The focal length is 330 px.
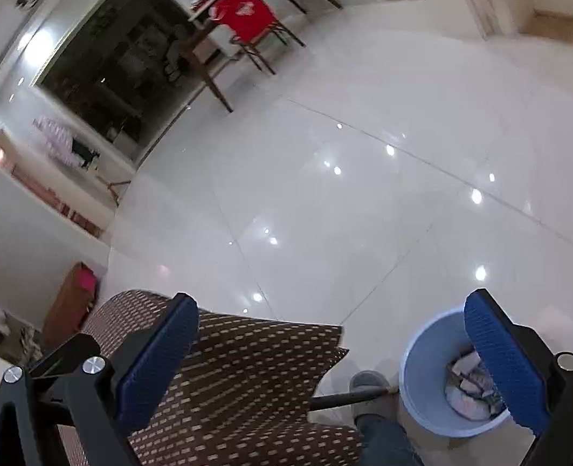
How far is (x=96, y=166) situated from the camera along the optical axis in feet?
13.00

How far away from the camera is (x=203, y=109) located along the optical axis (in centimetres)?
353.8

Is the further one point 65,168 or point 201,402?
point 65,168

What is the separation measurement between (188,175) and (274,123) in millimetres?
966

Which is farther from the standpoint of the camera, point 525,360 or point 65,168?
point 65,168

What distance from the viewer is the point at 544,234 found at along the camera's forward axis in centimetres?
70.8

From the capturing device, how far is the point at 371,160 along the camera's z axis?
132.2 cm

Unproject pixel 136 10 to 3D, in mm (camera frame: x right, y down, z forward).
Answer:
(-2305, -3075, 3662)

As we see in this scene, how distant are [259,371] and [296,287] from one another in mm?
933

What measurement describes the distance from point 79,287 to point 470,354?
10.449 feet

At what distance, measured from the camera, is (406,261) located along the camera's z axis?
989mm

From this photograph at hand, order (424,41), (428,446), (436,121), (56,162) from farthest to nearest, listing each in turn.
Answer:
(56,162) → (424,41) → (436,121) → (428,446)

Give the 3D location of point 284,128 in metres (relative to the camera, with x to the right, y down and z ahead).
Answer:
(-0.018, -0.639, 1.976)

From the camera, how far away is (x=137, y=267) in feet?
8.10

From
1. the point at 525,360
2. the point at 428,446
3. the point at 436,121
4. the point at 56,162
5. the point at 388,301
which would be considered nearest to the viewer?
the point at 525,360

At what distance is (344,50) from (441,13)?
871 mm

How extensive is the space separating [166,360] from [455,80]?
1525 mm

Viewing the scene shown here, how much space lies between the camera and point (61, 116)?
137.72 inches

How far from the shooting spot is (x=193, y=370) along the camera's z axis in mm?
280

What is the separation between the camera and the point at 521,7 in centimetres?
98.8

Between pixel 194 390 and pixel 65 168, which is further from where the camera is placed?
pixel 65 168

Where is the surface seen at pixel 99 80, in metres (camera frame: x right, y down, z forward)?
(-2.892, -2.169, 4.066)

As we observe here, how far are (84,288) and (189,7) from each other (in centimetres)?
356.5
